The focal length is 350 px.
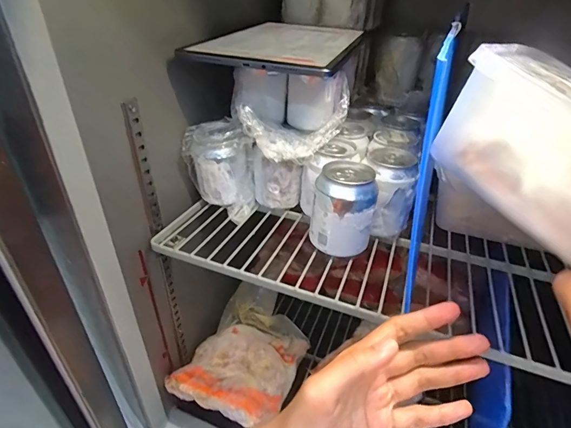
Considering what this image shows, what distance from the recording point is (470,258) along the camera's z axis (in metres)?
0.392

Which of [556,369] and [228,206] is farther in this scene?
[228,206]

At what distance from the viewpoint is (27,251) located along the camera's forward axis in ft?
1.585

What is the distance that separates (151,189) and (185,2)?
0.696 ft

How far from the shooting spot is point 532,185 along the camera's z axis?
0.203m

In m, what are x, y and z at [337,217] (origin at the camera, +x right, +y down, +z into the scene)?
(0.052, 0.004, 0.346)

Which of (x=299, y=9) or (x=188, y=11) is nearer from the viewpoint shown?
(x=188, y=11)

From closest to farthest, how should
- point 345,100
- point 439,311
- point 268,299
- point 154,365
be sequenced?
point 439,311 < point 345,100 < point 154,365 < point 268,299

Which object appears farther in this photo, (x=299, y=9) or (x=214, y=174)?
(x=299, y=9)

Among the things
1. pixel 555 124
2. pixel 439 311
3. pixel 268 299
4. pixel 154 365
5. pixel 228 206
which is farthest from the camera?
pixel 268 299

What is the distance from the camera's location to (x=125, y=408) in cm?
57.3

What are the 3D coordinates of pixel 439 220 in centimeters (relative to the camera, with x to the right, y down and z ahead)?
(19.2, 0.8, 43.0)

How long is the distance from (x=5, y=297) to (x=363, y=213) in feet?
1.213

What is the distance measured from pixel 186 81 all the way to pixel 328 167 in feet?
0.851

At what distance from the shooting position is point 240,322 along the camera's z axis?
0.591 meters

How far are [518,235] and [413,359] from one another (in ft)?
0.796

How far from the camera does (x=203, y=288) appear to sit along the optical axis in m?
0.597

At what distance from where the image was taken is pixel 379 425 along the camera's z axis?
0.251 m

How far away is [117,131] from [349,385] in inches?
12.16

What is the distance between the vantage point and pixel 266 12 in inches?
21.65

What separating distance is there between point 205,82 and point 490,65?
0.406 metres

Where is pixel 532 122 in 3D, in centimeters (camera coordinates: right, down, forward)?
(13.9, -5.1, 19.5)

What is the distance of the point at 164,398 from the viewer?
0.542 metres
